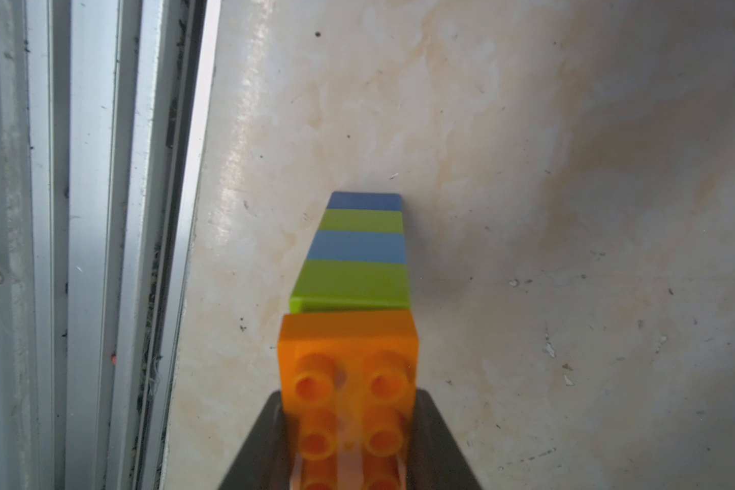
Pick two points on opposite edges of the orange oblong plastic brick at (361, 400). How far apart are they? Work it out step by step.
Real span ≈ 2.9 cm
Opposite edges: (283, 402), (414, 399)
Span in pixels = √((414 - 283)² + (402 - 399)²) = 131 px
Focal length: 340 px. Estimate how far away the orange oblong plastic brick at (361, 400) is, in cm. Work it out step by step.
Distance from the camera = focal length × real span / span in pixels = 340 × 2.9 / 131 = 7.5 cm
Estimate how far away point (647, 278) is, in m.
0.16
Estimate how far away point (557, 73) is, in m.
0.14
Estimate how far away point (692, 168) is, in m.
0.14
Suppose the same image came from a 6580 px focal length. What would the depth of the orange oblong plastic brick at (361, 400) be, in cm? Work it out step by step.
Distance from the camera = focal length × real span / span in pixels = 6580 × 2.9 / 131 = 145.7 cm
